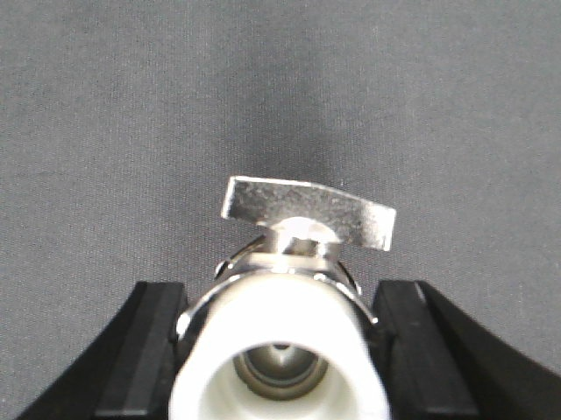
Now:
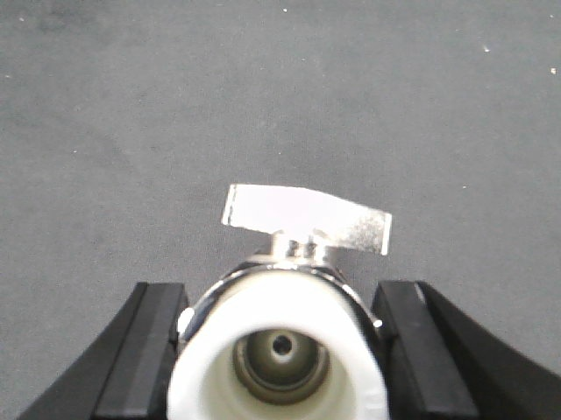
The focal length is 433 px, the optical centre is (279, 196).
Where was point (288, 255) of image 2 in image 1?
moved
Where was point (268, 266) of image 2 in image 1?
moved
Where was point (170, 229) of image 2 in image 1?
[47, 70]
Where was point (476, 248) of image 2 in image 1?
[488, 59]
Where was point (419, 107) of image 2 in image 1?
out of view
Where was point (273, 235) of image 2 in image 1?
moved
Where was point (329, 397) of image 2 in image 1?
moved
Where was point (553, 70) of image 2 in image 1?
out of view
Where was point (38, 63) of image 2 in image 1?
out of view
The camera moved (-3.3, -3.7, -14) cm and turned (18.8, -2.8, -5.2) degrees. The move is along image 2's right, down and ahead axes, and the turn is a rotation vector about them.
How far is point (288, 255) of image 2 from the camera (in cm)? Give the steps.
Same point in image 1: it moved, so can't triangulate
Depth by eye ~ 12.2 cm
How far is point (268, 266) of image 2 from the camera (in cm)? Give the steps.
Same point in image 1: it moved, so can't triangulate
Depth by eye ~ 11.0 cm
